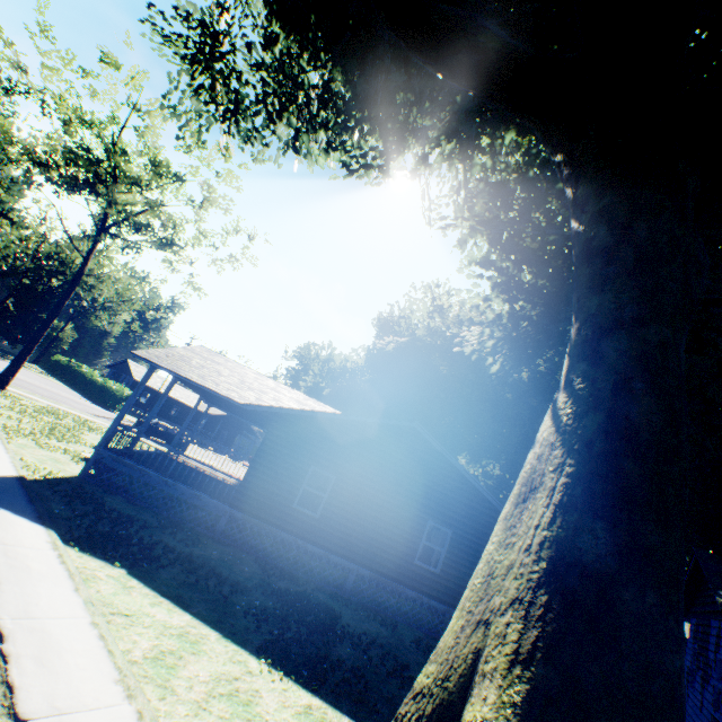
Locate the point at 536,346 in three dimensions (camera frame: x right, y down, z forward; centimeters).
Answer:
(770, -62, 1584)

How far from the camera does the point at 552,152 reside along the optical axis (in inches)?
396

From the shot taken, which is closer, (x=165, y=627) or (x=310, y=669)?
(x=165, y=627)

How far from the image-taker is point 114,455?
1262 centimetres

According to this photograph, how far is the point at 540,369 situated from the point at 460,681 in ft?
64.5

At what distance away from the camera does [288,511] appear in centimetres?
1315

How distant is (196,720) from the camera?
469 cm

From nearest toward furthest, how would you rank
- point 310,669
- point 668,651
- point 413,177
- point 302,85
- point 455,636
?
point 668,651
point 455,636
point 310,669
point 302,85
point 413,177

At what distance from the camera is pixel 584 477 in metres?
5.25

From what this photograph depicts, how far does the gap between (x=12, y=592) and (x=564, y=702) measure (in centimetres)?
744

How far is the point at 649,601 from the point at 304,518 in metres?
10.7

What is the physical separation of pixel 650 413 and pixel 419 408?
2287 centimetres

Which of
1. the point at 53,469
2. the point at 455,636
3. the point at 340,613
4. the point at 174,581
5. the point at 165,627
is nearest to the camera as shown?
the point at 455,636

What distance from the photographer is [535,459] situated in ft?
21.1

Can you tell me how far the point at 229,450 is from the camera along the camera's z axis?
2276 inches

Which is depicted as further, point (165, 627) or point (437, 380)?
point (437, 380)

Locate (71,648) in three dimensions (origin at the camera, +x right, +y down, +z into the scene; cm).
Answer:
(-382, 379, 477)

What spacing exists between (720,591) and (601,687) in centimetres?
928

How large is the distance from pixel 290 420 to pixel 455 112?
13974 mm

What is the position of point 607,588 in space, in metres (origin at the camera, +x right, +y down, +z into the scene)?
(3.11, 2.87, 4.55)

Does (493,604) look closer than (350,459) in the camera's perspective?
Yes

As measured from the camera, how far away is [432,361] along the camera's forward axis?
1307 inches

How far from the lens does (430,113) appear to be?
49.2ft
